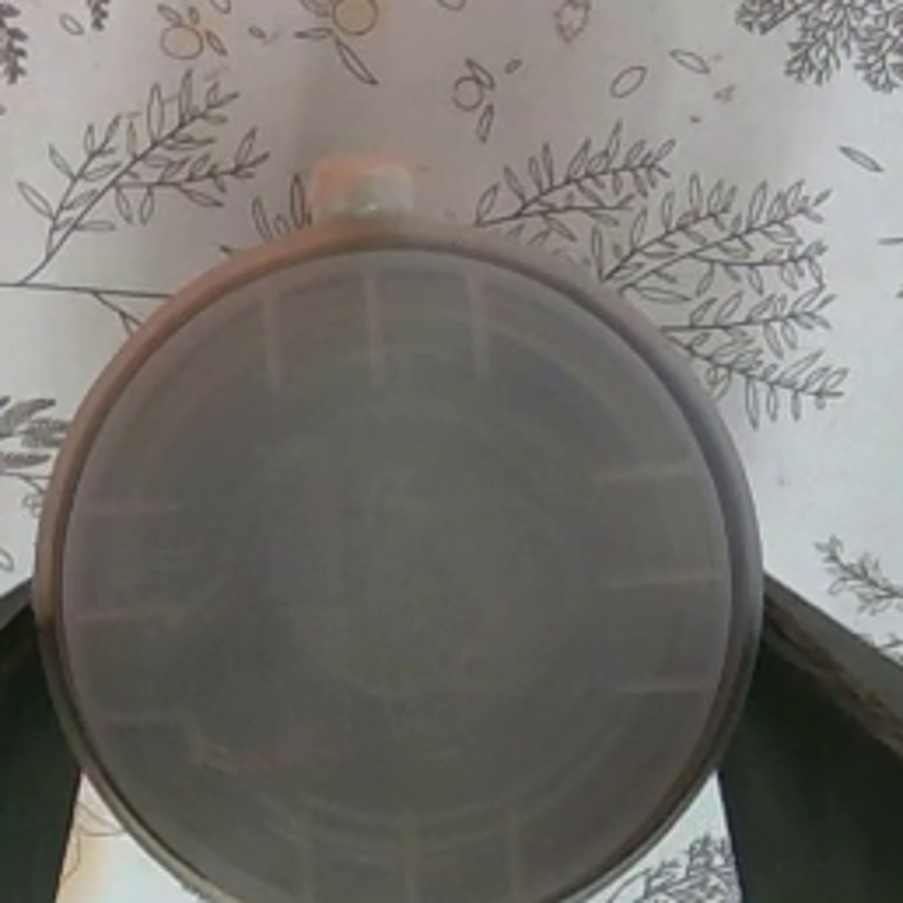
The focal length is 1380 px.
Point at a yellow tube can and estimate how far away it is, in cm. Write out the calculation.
Position in the image: (397, 586)
Opposite edges: (140, 840), (653, 328)
Size in the image = √((653 - 140)² + (840 - 328)²) = 725 px
Physical size ≈ 6.6 cm
Depth = focal length × physical size / size in the image = 1380 × 6.6 / 725 = 12.6 cm
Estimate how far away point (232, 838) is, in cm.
12.6
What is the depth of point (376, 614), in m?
0.12
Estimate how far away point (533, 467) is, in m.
0.12
